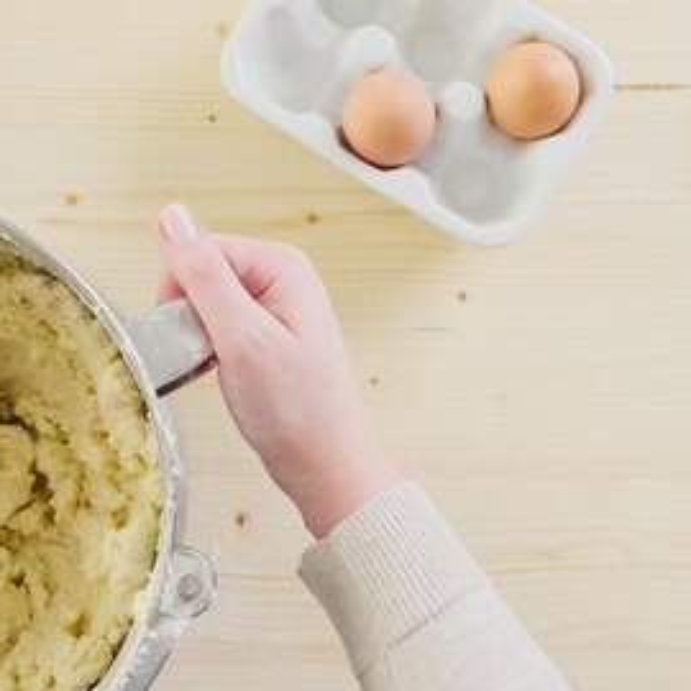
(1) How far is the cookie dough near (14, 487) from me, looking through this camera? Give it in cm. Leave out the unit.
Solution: 88.5
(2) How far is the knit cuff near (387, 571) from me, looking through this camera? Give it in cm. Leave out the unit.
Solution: 87.7
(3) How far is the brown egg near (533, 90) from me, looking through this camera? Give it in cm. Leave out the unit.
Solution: 94.0
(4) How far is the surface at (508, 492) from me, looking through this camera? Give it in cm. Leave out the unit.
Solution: 100.5
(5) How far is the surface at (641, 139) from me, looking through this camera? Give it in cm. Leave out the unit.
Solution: 101.3
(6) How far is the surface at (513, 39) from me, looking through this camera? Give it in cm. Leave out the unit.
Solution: 96.6
